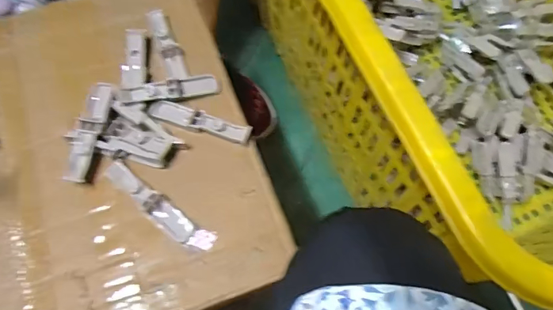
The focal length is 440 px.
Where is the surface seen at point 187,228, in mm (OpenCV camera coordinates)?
(-80, 65, 396)

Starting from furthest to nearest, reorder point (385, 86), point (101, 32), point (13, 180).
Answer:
1. point (101, 32)
2. point (13, 180)
3. point (385, 86)

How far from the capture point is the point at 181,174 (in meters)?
0.420

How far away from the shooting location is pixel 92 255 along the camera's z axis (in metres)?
0.387

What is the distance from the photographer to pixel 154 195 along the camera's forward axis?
400 millimetres

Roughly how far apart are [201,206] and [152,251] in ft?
0.191

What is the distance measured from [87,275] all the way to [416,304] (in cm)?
27.6

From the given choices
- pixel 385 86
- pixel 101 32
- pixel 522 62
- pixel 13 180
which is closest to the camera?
pixel 385 86

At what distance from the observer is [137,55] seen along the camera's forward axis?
46.0cm

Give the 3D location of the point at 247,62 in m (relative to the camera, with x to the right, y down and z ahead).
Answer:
(-0.055, -0.176, 0.847)

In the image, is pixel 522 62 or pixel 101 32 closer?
pixel 101 32

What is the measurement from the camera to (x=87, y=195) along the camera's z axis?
408 mm

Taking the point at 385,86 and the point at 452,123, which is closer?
the point at 385,86

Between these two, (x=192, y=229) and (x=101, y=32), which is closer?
(x=192, y=229)

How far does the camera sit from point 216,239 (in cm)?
39.6

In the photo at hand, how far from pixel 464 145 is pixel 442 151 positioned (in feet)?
1.602

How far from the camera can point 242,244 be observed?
396 millimetres

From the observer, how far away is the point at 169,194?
41.0cm

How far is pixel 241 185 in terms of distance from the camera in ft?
1.383

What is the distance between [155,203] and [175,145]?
59 mm

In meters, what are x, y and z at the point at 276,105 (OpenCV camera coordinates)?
(0.001, -0.093, 0.837)

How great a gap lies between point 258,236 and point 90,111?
198 millimetres
